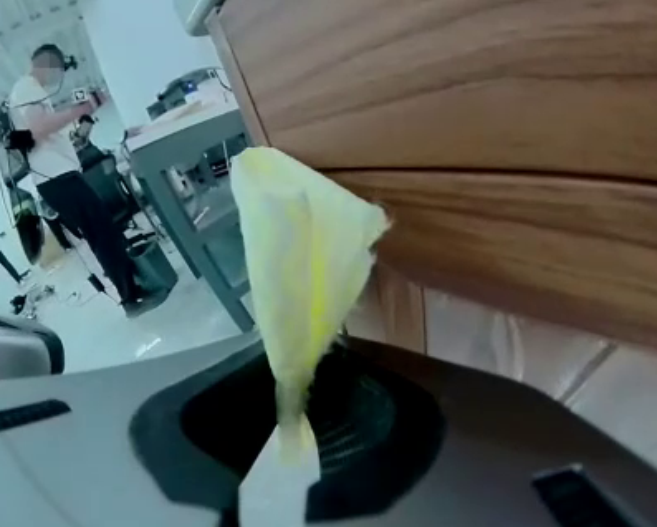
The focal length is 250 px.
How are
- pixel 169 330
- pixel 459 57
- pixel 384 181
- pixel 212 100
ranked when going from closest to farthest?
pixel 459 57, pixel 384 181, pixel 212 100, pixel 169 330

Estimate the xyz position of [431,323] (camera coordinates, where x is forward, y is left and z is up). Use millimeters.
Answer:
(106, -43, -26)

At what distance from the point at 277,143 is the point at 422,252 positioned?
6.6cm

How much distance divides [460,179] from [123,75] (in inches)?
137.98

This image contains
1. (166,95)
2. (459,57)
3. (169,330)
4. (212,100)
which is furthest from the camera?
(166,95)

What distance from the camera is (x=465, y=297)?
0.08 meters

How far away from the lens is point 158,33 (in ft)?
5.75

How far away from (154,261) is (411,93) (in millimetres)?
1737

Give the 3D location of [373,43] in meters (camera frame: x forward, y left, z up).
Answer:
(0.041, -0.011, 0.046)

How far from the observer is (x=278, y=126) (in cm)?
8.0

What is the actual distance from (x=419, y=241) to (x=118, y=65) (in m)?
3.55

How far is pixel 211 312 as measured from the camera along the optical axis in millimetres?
1126

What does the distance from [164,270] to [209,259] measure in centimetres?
93.5

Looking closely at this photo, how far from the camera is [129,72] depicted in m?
1.76

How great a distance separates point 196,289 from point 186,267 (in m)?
0.35

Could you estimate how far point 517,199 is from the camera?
0.05m

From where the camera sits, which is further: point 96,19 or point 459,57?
point 96,19

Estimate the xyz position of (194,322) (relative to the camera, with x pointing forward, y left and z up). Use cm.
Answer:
(109.8, 62.0, -30.0)

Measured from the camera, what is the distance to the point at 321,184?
91 millimetres

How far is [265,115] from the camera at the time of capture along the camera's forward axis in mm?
79

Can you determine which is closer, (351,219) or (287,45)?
(287,45)

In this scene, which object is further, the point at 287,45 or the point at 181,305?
the point at 181,305

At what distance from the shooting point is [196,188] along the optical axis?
37.81 inches
